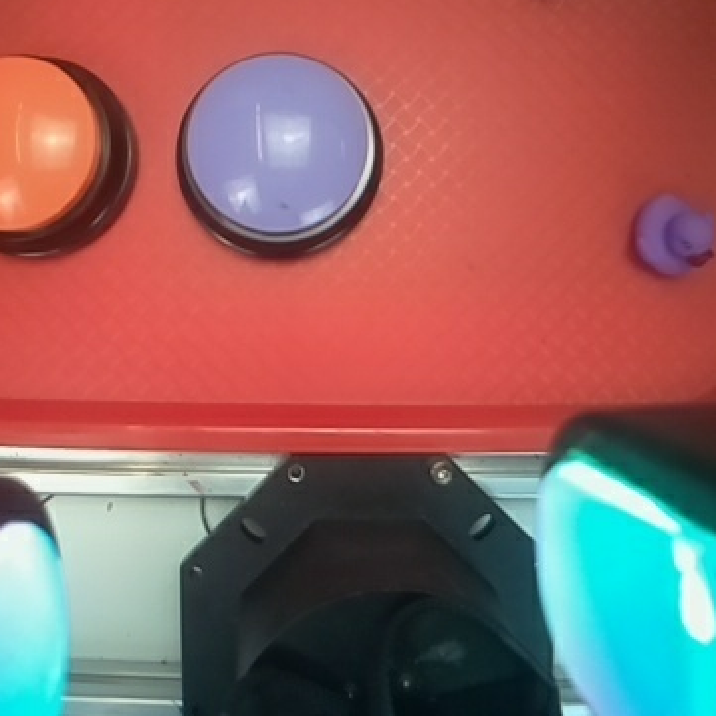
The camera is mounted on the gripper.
Is the lavender-blue button at (276, 147) wider than 11 centimeters in width? no
Relative to the orange button at (14, 147), where is the red tray at (300, 371) along the camera's left/right, up/down and forward/back axes? [cm] right by 11.1, then down by 9.1, then forward by 3.4
Against the lavender-blue button at (276, 147), is the orange button at (14, 147) positioned right or left in this shot? left
Considering only the image's vertical axis, to reach the red tray at (300, 371), which way does the lavender-blue button at (276, 147) need to move? down
